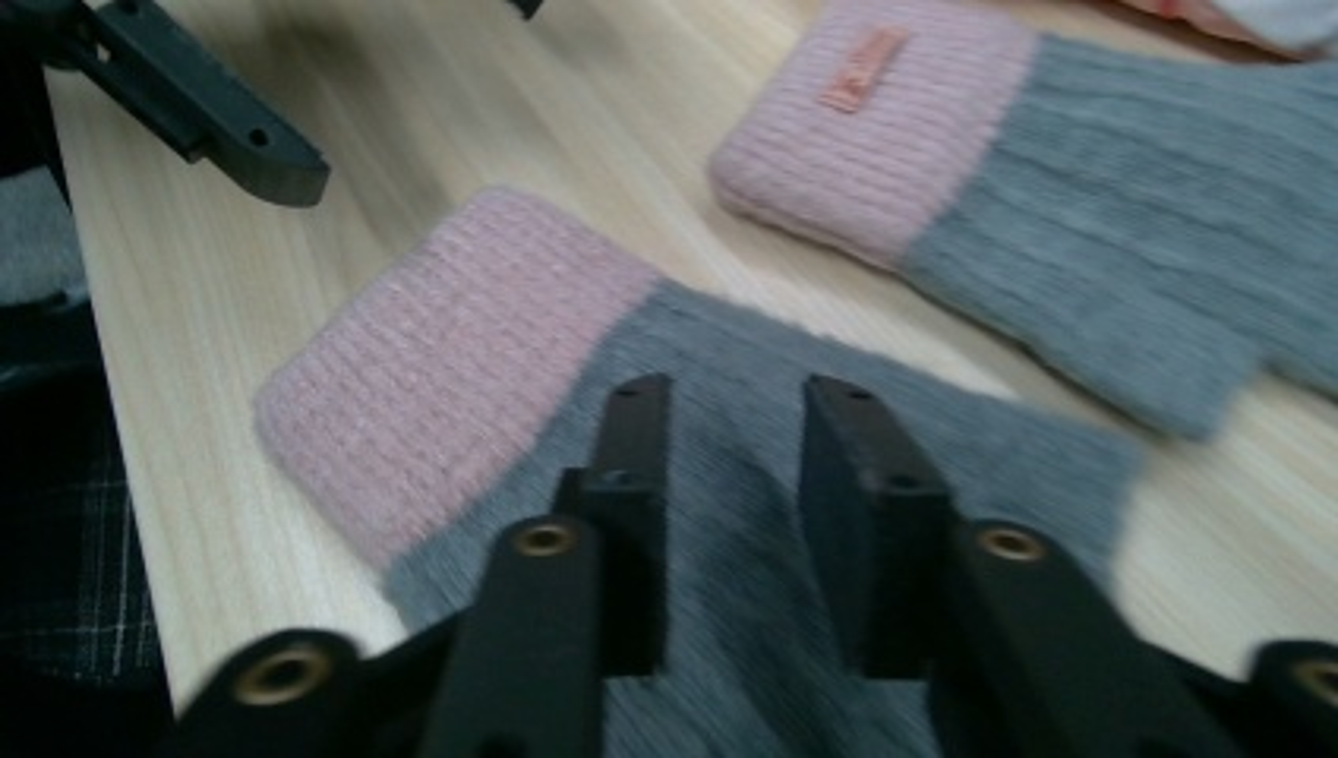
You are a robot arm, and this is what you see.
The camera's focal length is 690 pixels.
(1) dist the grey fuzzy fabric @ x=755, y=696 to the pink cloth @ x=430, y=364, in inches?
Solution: 3.4
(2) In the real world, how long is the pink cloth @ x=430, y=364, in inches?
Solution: 3.1
